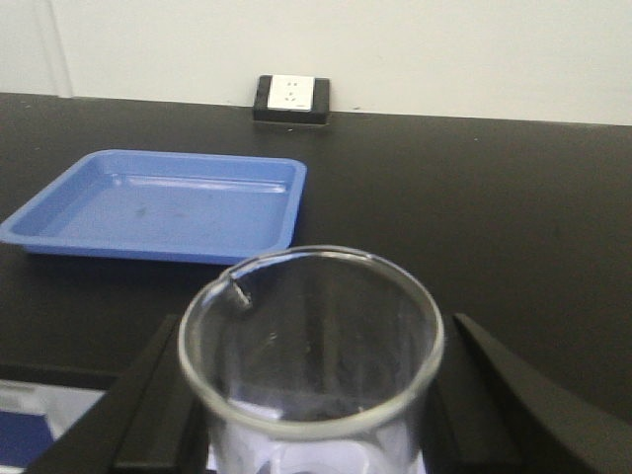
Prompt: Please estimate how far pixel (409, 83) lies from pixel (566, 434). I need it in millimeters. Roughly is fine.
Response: 988 mm

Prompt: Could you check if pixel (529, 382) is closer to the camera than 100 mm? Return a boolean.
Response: true

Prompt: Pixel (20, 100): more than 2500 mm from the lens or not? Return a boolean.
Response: false

